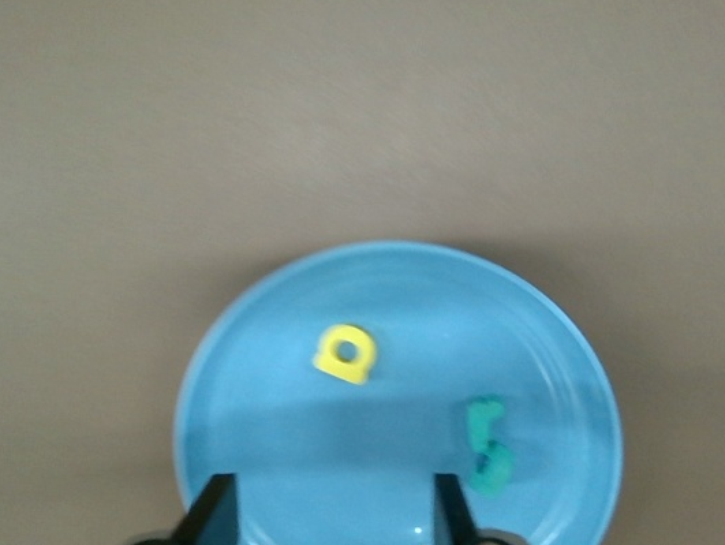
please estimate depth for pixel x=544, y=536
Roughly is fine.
Around 0.24 metres
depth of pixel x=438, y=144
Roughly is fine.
Around 0.23 metres
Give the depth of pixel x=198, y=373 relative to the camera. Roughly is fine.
Around 0.23 metres
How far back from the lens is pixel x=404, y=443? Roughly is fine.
Around 0.25 metres
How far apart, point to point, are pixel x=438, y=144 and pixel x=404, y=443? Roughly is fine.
Around 0.14 metres
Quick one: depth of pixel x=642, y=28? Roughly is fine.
Around 0.22 metres
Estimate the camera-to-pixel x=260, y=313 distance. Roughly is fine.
Around 0.23 metres
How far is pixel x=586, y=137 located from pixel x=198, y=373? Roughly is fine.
Around 0.20 metres
